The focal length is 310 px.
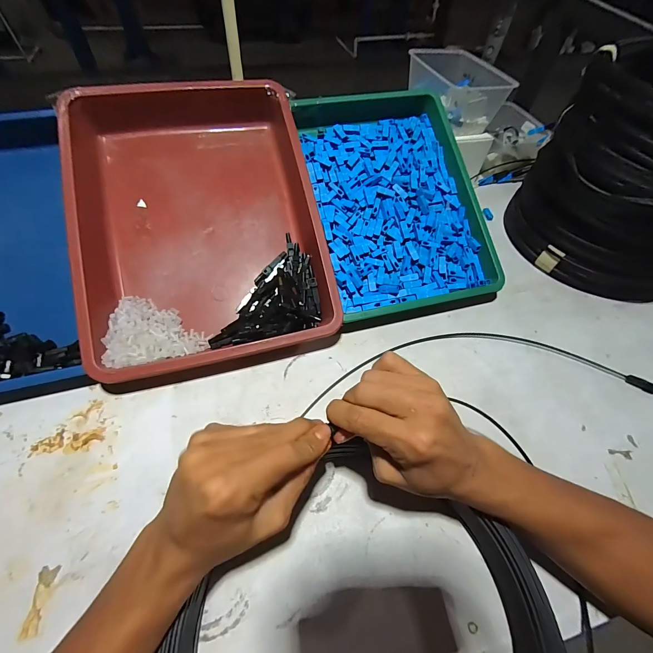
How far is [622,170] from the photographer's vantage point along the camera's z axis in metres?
0.335

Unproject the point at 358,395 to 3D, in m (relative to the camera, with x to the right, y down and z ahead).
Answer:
(0.022, 0.048, 0.213)

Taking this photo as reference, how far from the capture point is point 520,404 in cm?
34.1

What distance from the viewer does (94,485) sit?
0.279m

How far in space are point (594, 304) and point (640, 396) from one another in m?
0.138

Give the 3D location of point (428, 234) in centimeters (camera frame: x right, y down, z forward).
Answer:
(13.8, -12.5, 42.3)

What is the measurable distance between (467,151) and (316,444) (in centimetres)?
59.4

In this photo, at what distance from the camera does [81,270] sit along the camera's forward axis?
0.318 meters

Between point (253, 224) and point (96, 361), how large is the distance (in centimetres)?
24.0

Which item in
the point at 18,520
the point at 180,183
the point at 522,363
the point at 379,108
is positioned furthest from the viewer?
the point at 379,108

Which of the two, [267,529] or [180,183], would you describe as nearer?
[267,529]

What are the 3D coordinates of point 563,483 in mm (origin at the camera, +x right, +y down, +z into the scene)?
(187, 124, 245)

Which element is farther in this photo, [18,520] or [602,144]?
[602,144]

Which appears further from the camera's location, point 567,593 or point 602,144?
point 602,144

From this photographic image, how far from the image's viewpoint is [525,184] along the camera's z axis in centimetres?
47.0

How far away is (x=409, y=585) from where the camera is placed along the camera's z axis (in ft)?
0.808

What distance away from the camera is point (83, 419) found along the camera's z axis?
0.313 metres

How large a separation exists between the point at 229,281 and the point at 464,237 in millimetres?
324

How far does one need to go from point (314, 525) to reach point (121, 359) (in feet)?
0.816

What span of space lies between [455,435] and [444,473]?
25mm

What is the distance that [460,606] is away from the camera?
0.239 metres

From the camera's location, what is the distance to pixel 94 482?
0.280 metres

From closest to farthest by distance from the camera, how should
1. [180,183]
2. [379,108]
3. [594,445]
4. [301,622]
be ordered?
[301,622] → [594,445] → [180,183] → [379,108]
